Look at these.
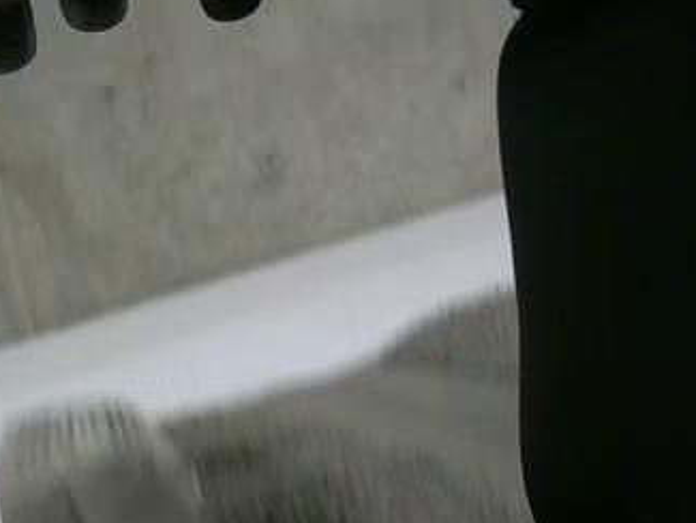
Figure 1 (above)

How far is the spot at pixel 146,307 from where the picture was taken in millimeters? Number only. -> 605
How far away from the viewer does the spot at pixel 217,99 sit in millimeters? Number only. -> 640
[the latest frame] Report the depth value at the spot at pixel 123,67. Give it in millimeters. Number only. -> 599
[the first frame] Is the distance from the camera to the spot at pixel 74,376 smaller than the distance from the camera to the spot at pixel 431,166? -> yes
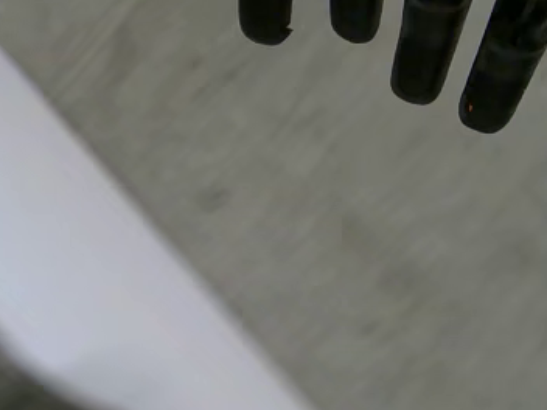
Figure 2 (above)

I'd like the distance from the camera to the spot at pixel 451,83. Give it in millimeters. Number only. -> 574
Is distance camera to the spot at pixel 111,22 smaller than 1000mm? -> yes
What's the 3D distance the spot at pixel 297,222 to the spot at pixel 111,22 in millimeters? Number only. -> 291
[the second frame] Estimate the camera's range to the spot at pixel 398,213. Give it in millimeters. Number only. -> 592
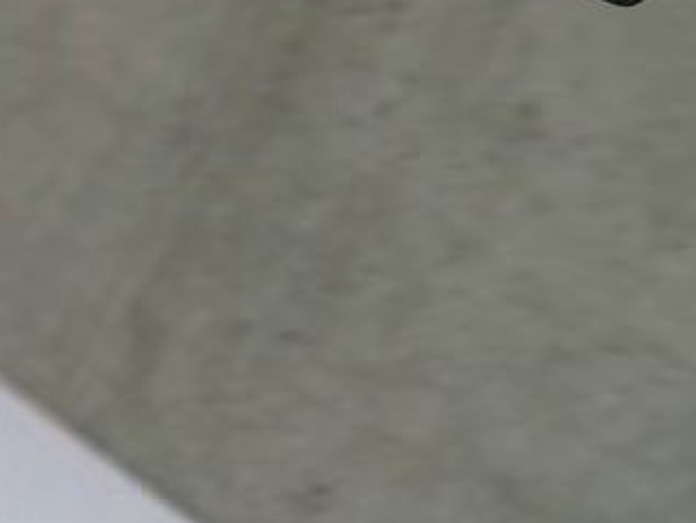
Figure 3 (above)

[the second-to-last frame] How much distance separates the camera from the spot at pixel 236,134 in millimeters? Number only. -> 627
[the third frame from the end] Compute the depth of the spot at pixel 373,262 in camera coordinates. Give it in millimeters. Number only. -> 647
